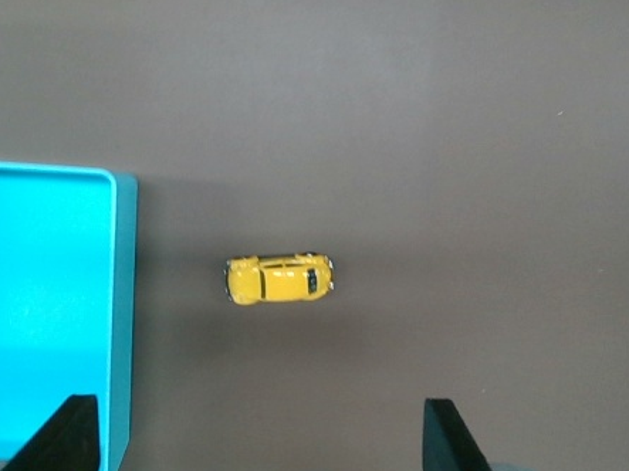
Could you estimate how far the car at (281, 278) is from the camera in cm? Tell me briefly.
Depth: 53.9 centimetres.

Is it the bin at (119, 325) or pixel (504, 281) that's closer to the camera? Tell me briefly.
The bin at (119, 325), it seems.

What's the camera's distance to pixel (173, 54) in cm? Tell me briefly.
Estimated at 54.5 centimetres.

